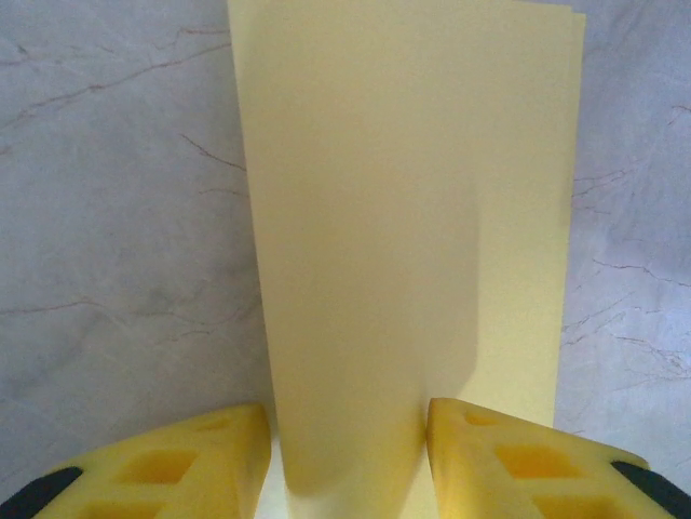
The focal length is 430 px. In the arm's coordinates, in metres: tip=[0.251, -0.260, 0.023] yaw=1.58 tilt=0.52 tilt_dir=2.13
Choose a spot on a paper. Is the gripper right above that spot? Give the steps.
Paper: at (411, 195)
Going straight down, the gripper lands at: (341, 420)
Error right in the picture ≈ 0.018 m
Error up in the picture ≈ 0.049 m
Picture right, in the arm's axes = (cos(yaw), sin(yaw)) = (cos(1.58), sin(1.58)) = (-0.009, 1.000)
Picture up, in the arm's axes = (-sin(yaw), cos(yaw)) = (-1.000, -0.009)
Move = error right × picture right + error up × picture up = 0.018 × (-0.009, 1.000) + 0.049 × (-1.000, -0.009) = (-0.049, 0.018) m
Target = tip + move = (0.251, -0.260) + (-0.049, 0.018) = (0.202, -0.242) m
Length of the move = √((-0.049)² + 0.018²) = 0.052 m
Lined up (within 0.02 m)? 0.052 ≥ 0.02, so no
